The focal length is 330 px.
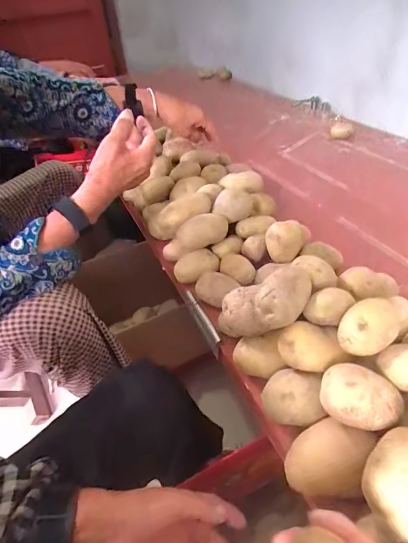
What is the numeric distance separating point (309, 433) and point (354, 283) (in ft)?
0.557

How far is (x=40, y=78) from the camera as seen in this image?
23.08 inches

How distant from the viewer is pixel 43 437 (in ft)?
1.224

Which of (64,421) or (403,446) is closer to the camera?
(403,446)

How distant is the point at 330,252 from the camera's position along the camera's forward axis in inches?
19.49

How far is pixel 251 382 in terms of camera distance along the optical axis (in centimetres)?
38.3

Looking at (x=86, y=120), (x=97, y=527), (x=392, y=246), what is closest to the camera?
(x=97, y=527)

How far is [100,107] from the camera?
64.7 centimetres

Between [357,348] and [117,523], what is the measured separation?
0.881ft

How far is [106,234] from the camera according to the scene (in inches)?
42.47

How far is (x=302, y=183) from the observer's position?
0.713 metres

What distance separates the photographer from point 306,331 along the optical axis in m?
0.330

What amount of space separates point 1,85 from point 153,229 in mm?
362

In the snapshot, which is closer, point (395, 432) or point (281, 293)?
point (395, 432)

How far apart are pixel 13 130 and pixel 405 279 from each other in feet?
2.382

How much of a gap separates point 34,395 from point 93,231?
498 mm

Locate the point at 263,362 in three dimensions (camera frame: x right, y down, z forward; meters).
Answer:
(0.066, 0.099, 0.363)

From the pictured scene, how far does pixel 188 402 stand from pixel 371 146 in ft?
2.655

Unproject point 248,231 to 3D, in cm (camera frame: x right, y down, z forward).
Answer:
(7.5, -6.8, 56.0)

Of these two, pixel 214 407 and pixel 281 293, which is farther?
pixel 214 407

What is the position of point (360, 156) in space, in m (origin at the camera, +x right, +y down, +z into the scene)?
(0.408, -0.299, 0.862)

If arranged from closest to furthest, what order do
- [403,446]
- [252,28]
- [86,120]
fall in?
[403,446] < [86,120] < [252,28]

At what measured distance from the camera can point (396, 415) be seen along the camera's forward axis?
28.1 centimetres
